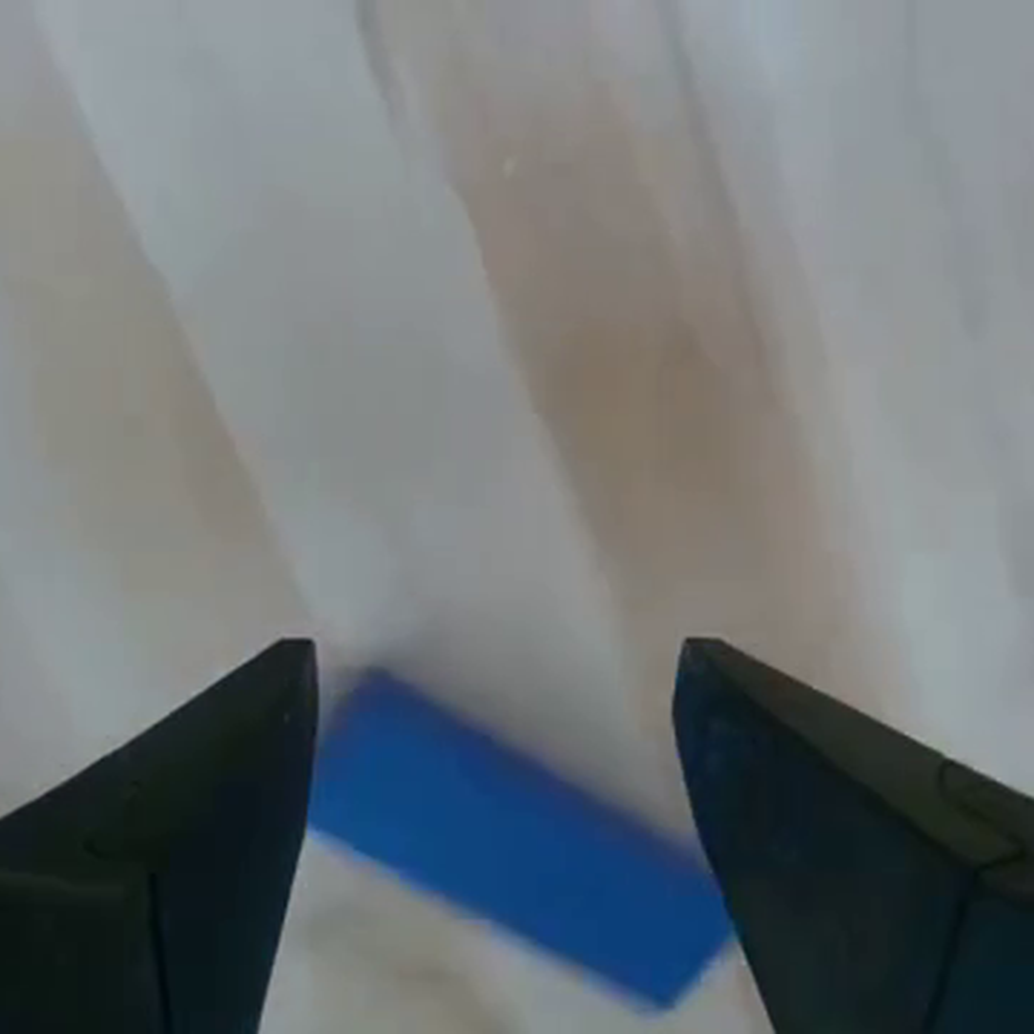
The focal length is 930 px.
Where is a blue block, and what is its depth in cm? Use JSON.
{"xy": [518, 845], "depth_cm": 15.9}
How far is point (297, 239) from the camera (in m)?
0.13
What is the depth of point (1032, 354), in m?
0.14
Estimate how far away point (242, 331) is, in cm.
13.7
